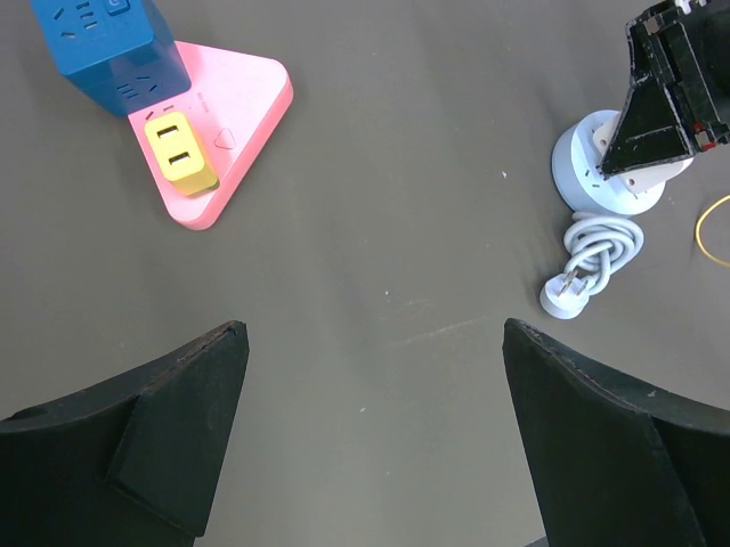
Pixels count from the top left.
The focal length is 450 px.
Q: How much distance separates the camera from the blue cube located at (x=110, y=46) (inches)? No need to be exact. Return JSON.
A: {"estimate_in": 10}
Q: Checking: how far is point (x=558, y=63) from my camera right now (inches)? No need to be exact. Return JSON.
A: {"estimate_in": 17}
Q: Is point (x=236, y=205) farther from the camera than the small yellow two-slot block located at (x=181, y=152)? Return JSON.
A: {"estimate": true}
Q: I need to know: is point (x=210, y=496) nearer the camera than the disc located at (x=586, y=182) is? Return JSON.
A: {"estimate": true}
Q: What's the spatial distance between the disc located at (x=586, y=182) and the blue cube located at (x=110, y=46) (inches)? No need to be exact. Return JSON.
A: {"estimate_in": 14}
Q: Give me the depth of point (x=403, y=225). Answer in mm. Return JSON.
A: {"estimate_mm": 373}
